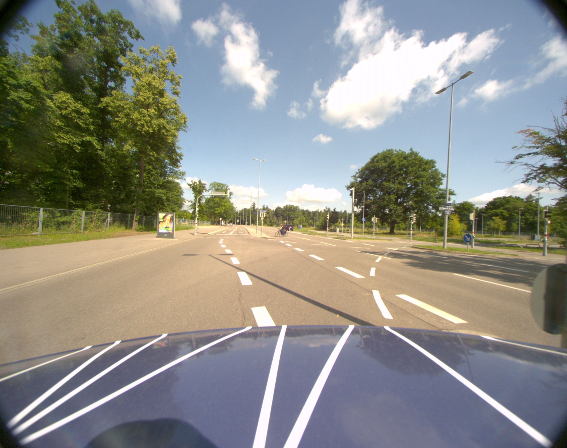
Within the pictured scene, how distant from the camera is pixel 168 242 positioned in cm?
1647

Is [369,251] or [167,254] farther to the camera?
[369,251]

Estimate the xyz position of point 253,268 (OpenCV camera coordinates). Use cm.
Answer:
(-118, 160, 760)

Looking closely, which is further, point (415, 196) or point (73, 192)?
point (415, 196)

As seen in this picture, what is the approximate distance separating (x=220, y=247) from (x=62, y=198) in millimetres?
15848

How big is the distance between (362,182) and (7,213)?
180ft

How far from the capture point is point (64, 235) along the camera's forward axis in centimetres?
1521

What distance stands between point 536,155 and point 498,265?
2263 cm

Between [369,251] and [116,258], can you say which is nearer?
[116,258]

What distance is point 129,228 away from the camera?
931 inches

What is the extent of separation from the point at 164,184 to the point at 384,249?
3923cm

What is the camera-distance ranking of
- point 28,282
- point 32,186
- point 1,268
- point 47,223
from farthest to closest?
point 32,186, point 47,223, point 1,268, point 28,282

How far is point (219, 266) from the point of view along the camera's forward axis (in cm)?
775

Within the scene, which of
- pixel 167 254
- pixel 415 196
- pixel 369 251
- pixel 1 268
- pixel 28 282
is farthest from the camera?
pixel 415 196

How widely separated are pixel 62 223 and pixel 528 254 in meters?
36.6

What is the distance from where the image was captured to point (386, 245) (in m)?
18.5

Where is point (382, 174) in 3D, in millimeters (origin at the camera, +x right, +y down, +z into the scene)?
(22032, -11483, 44612)

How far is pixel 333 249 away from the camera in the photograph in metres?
13.8

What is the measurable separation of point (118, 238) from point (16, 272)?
12.2 metres

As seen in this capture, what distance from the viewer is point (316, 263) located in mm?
8975

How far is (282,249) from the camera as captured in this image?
13.3m

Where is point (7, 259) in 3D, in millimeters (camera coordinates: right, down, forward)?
(-10589, 1269, 7615)

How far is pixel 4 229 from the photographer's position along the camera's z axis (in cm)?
1151
